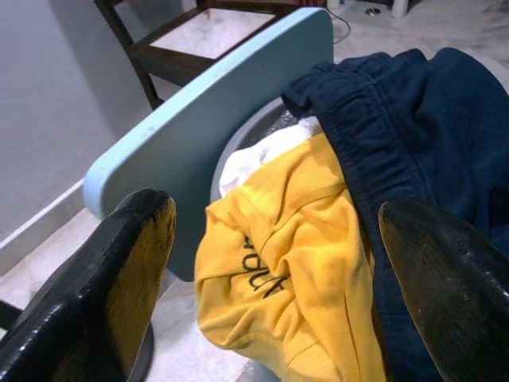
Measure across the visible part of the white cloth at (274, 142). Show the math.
Actual span ≈ 10.0 cm
Opposite edges: (219, 180), (310, 118)
Apparent span = sqrt((310 - 219)^2 + (180 - 118)^2) = 110 px
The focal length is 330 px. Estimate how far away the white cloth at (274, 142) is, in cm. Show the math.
Distance from the camera = focal length * actual span / apparent span = 330 * 10.0 / 110 = 30.0 cm
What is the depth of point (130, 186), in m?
0.286
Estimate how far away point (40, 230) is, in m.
1.054
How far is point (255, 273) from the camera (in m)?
0.234
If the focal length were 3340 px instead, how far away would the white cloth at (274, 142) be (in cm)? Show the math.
Distance from the camera = focal length * actual span / apparent span = 3340 * 10.0 / 110 = 303.6 cm
